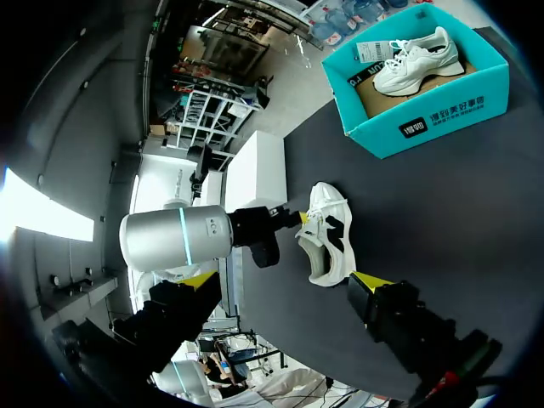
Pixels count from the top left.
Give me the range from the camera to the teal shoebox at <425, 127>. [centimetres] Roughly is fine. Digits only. 24
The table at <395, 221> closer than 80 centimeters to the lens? yes
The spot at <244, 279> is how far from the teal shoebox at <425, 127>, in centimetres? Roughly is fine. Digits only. 108
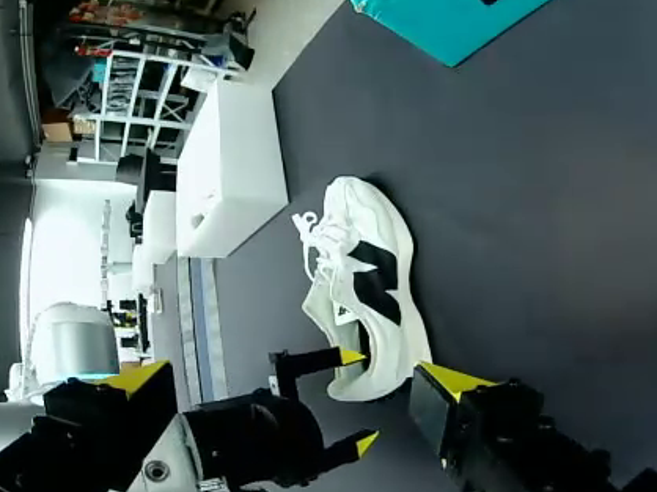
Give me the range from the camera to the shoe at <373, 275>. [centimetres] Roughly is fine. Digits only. 37
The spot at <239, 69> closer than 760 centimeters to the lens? yes
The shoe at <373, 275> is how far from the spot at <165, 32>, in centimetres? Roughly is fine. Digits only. 340
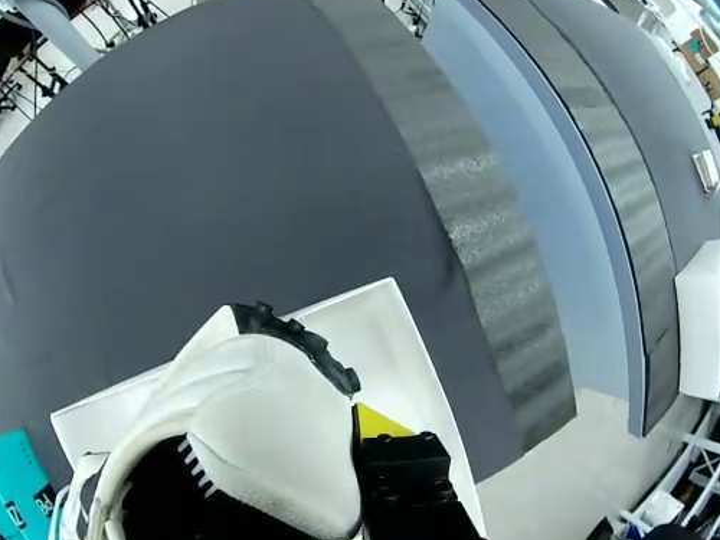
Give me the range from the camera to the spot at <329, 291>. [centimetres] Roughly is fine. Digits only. 34
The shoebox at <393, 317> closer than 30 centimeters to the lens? yes
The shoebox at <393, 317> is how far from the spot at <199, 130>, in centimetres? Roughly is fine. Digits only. 36
